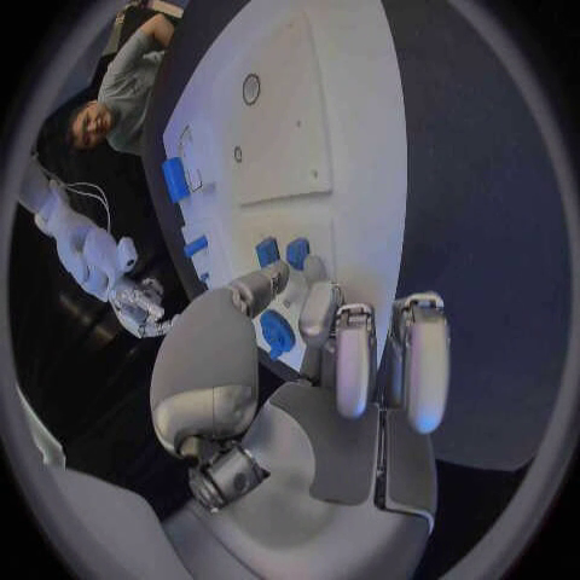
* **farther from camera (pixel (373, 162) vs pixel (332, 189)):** Pixel (332, 189)
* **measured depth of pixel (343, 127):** 8.3 centimeters
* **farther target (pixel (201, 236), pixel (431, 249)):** Pixel (201, 236)
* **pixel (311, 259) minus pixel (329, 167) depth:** 3.0 centimeters
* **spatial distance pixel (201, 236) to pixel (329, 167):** 22.4 centimeters
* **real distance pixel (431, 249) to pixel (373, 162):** 6.0 centimeters
